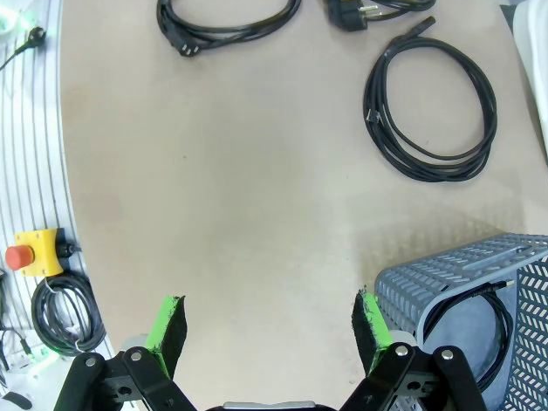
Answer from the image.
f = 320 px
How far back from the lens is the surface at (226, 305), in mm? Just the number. 310
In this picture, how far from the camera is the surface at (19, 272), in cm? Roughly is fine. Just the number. 45
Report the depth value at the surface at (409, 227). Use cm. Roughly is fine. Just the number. 31
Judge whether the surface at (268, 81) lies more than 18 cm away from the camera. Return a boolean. True
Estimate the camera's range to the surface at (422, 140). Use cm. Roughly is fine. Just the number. 31
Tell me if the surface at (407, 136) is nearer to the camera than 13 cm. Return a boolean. False
